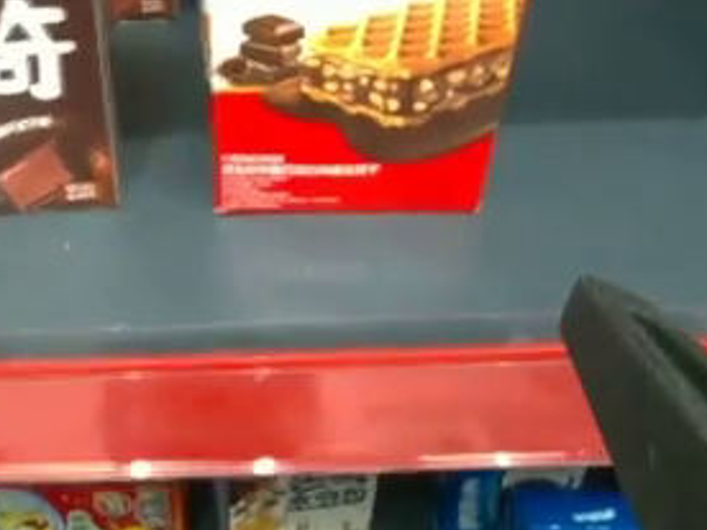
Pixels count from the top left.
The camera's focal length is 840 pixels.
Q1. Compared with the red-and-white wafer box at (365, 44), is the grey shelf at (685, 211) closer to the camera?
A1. Nope

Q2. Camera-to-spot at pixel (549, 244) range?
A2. It's roughly 30.0 cm from the lens.

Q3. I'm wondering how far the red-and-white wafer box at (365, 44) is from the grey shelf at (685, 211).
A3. Straight line: 13.1 cm.

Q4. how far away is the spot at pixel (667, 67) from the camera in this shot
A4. 41.9 cm, roughly.

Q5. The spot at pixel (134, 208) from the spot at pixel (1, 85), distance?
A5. The distance is about 6.3 cm.

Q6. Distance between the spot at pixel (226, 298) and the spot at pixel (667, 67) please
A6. Looks like 25.3 cm.

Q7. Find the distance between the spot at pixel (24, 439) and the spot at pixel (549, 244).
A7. 18.4 cm

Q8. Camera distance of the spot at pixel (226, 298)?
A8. About 26.5 cm.

